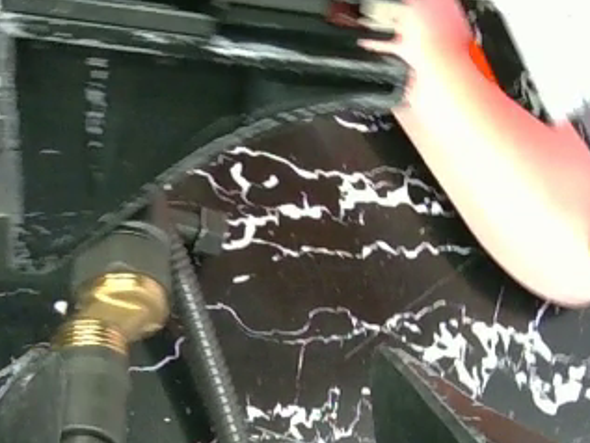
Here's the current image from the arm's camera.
I need the actual distance from the surface at [574, 38] to the surface at [419, 4], not the on-screen one. (in cm) Roughly is fine. Number only. 36
Calculate the distance from the surface at [527, 73] to the surface at [274, 332]. (in cm) Roughly is fine. Number only. 19
please estimate depth for the surface at [419, 4]
(in cm) Roughly is fine. Number only. 54
which one is more distant the surface at [509, 427] or the surface at [241, 181] surface at [241, 181]
Which is closest to the camera between the surface at [527, 73] and the surface at [274, 332]? surface at [527, 73]
I'm checking: the surface at [574, 38] further than 40 cm from the camera? No.
